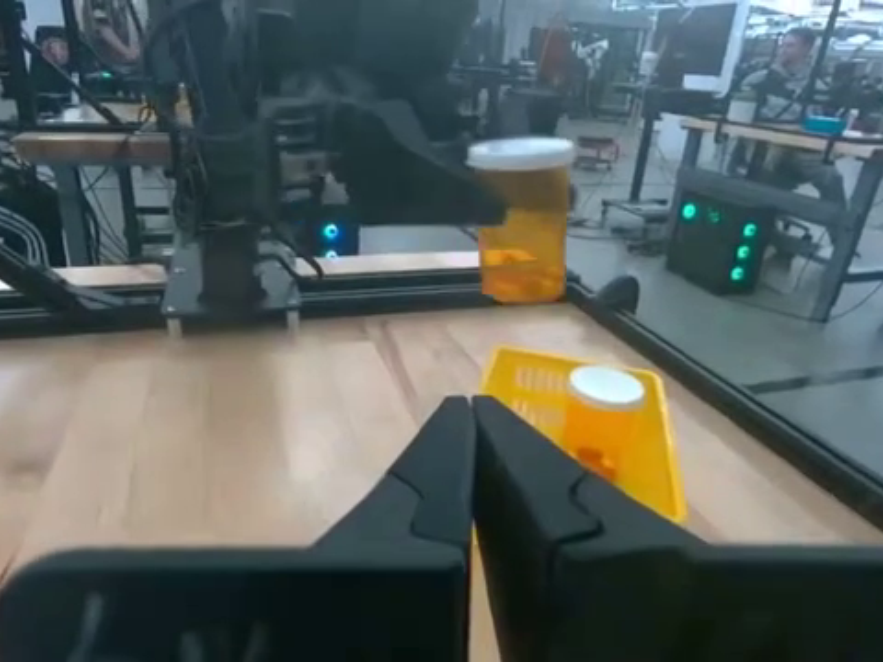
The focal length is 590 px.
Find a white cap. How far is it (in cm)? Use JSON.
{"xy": [516, 155], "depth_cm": 24.4}
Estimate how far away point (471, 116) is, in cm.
31.0
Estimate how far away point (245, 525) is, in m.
0.330
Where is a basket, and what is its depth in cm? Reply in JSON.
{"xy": [527, 376], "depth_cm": 41.0}
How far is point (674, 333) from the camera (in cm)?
287.0
